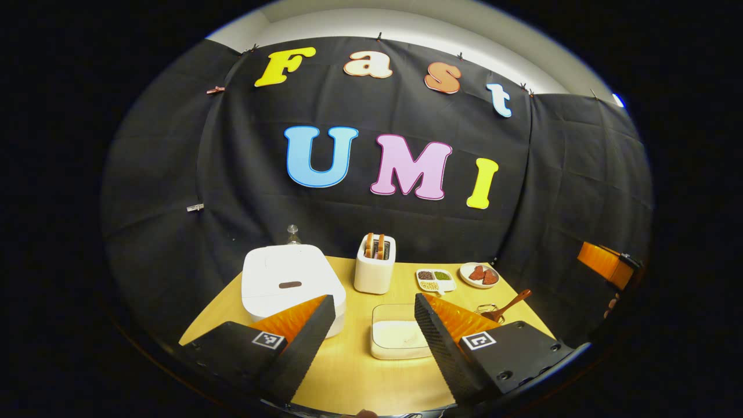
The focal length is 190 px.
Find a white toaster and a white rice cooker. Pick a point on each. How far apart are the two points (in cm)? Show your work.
White toaster: at (375, 264), depth ~ 55.6 cm
White rice cooker: at (288, 281), depth ~ 37.6 cm
Difference in the image plane ~ 20.8 cm
Depth difference = 55.6 - 37.6 = 18.0 cm
Distance = sqrt(difference in the image plane**2 + depth difference**2) = sqrt(20.8**2 + 18.0**2) = 27.5 cm
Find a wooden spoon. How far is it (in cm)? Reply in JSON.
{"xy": [511, 305], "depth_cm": 34.5}
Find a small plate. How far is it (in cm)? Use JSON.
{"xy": [479, 274], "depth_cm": 70.4}
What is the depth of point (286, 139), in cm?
73.2
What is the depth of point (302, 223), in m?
0.84
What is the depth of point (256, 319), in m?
0.25
